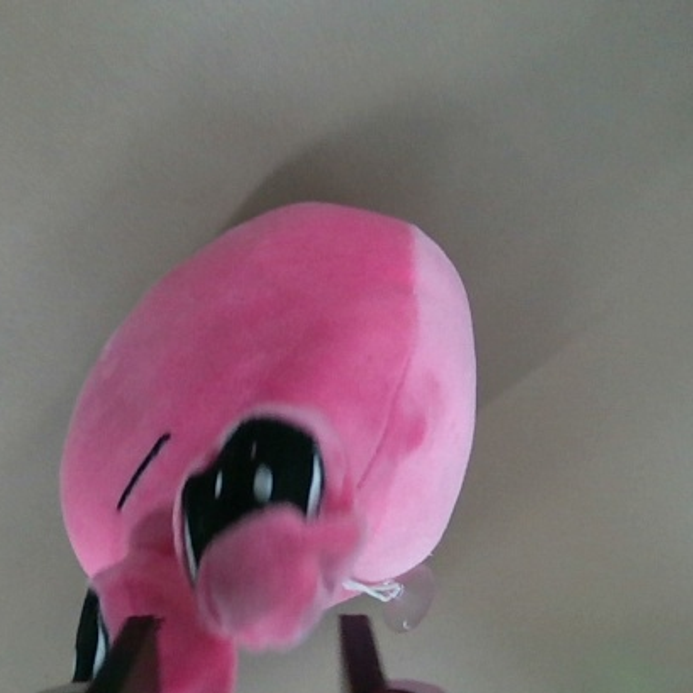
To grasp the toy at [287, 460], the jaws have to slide right.
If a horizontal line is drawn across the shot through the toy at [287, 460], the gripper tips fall below it.
